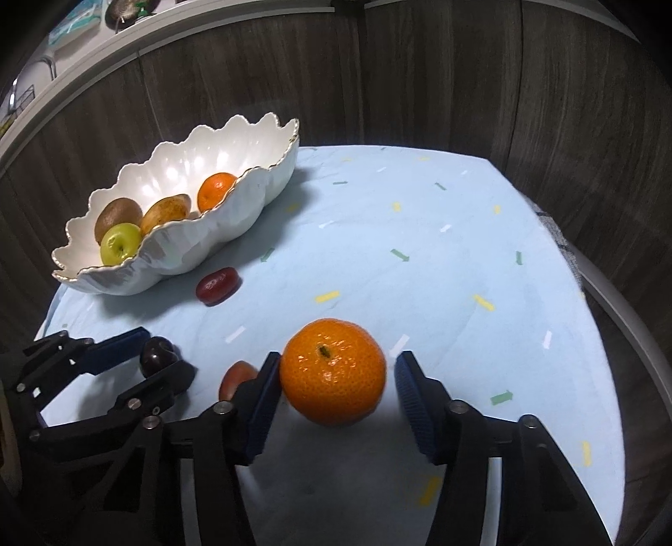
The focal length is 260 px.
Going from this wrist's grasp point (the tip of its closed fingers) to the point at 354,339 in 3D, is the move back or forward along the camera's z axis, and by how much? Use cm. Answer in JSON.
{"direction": "back", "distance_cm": 2.7}

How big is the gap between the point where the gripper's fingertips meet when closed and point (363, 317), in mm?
30

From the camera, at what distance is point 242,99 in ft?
1.234

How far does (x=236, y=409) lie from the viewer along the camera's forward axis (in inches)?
2.94

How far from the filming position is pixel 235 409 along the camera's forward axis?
2.93 inches

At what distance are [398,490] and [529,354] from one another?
101mm

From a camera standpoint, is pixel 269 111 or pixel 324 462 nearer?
pixel 324 462

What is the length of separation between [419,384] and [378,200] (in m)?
0.176

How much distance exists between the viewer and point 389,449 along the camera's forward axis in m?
0.098

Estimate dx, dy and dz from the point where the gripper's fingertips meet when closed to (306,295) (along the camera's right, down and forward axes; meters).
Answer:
(-0.022, -0.033, 0.032)

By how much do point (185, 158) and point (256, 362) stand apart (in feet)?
1.023

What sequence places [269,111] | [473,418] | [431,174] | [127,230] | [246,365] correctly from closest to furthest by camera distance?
[473,418] < [246,365] < [127,230] < [431,174] < [269,111]

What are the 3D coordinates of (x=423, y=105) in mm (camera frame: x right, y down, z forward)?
(147, -319, 348)

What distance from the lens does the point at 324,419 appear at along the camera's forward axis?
0.311 ft

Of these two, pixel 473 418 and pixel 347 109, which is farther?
pixel 347 109

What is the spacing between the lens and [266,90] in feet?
1.264

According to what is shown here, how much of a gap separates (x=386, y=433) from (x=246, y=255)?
0.157 m

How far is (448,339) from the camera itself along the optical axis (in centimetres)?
13.0

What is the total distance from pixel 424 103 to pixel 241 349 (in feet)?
1.502

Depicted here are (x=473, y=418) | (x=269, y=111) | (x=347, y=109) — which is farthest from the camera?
(x=347, y=109)

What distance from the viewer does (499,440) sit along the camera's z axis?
0.060 meters

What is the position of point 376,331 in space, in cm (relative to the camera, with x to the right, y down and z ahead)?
(2.0, 2.3, 14.0)

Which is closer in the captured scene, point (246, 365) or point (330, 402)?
point (330, 402)

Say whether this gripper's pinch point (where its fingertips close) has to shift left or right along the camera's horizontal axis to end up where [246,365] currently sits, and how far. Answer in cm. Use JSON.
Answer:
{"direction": "left", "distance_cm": 4.9}

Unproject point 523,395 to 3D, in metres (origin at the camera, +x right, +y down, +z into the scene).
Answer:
(0.095, 0.055, 0.101)

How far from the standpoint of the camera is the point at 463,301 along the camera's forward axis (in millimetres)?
145

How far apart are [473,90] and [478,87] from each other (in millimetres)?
11
